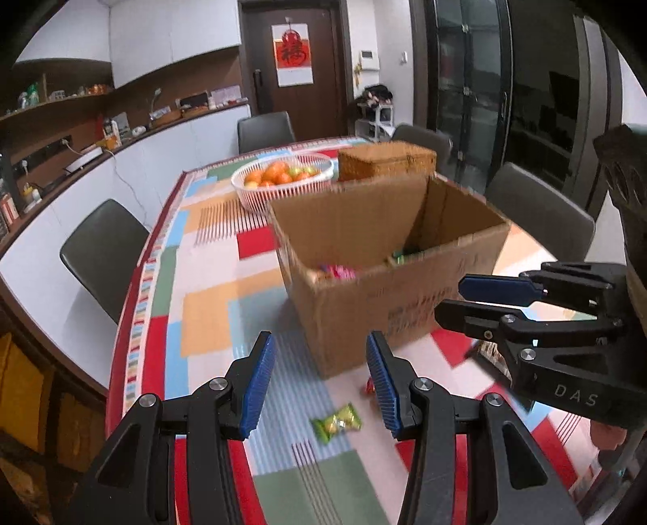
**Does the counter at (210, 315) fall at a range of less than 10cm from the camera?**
No

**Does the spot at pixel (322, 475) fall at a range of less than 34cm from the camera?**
Yes

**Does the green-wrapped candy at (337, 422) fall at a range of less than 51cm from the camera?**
Yes

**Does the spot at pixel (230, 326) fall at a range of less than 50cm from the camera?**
Yes

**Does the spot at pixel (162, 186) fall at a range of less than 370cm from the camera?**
Yes

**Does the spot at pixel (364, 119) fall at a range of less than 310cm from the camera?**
Yes

